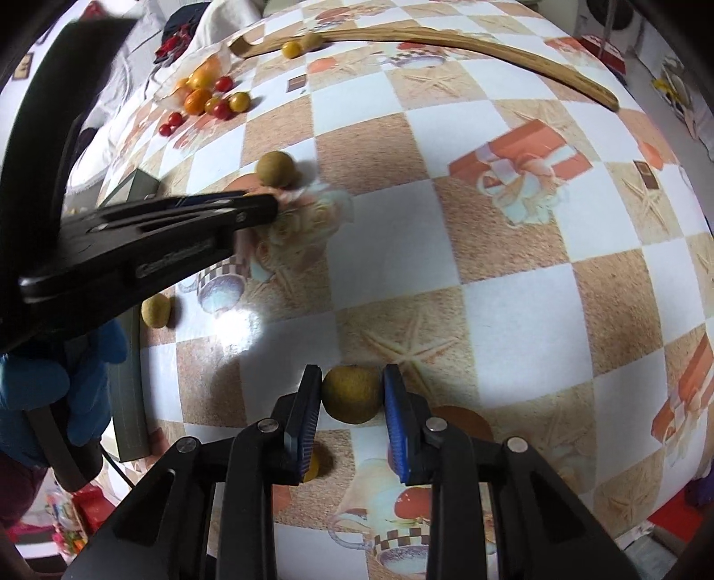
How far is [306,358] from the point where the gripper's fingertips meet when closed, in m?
0.030

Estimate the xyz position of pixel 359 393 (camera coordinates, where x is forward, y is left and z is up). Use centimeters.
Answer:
(10.7, -0.3, -3.6)

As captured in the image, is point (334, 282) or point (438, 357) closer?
point (438, 357)

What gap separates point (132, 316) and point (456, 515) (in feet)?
0.880

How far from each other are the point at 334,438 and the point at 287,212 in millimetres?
136

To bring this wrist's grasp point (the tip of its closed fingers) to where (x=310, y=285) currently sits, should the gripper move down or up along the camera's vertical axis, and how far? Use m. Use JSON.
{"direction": "up", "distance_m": 0.047}

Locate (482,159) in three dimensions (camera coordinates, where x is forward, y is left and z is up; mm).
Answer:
(132, -78, 86)

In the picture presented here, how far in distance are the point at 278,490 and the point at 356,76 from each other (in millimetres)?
311

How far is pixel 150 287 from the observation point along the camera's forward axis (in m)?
0.067

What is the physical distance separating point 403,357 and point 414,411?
0.048m

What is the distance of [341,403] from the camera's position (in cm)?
10.7

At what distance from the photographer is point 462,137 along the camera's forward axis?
13.8 centimetres

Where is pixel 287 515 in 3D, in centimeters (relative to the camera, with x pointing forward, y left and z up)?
(12.6, 3.8, -12.7)

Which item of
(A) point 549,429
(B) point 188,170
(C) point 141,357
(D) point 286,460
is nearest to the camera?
(D) point 286,460

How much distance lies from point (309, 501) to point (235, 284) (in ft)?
0.464

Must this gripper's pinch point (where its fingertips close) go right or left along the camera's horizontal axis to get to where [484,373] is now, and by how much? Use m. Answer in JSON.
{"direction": "right", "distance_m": 0.062}

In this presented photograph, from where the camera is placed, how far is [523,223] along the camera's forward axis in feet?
0.396

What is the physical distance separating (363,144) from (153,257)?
0.146 meters

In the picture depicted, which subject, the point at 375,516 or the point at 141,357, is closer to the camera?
the point at 375,516

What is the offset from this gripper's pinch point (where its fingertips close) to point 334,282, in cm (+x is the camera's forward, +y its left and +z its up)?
(1.7, 1.0, 4.8)

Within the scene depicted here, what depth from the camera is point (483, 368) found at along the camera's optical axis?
0.384 feet

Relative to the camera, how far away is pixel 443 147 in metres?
0.141

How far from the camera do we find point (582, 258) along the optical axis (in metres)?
0.107

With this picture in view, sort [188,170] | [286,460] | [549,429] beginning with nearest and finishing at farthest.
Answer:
1. [286,460]
2. [549,429]
3. [188,170]

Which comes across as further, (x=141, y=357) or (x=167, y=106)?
(x=167, y=106)

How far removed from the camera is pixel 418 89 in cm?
15.3

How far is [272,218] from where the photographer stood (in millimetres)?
159
